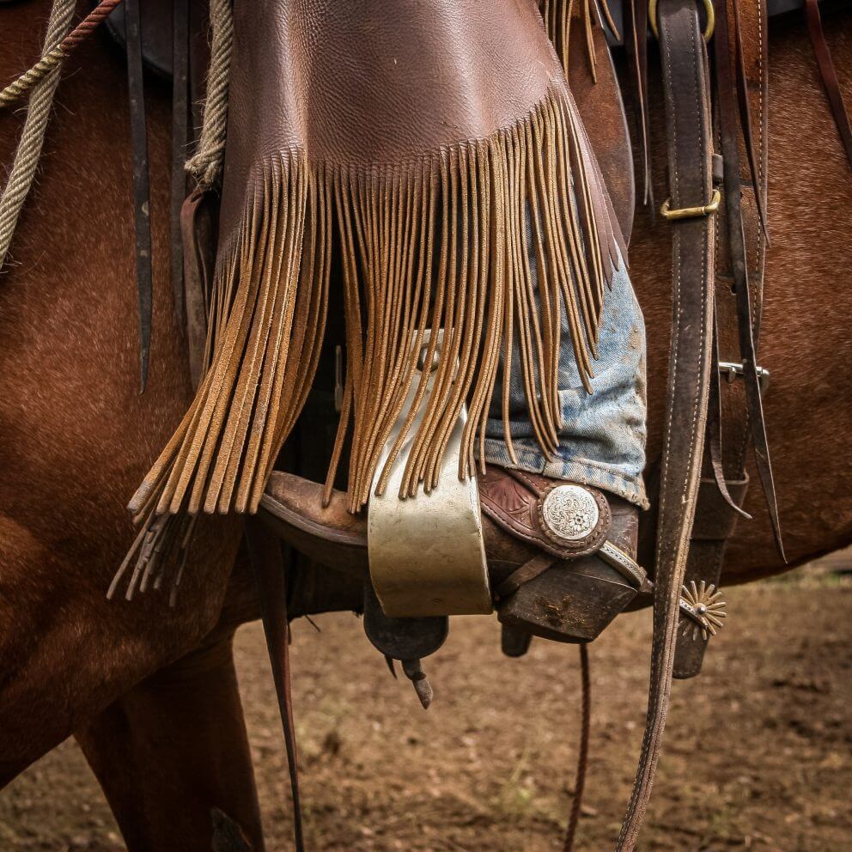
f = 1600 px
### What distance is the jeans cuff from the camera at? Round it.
119 cm

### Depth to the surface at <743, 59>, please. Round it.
136 cm

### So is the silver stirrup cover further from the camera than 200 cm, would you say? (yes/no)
no

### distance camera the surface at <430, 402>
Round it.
116 cm

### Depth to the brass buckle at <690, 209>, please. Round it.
129 cm

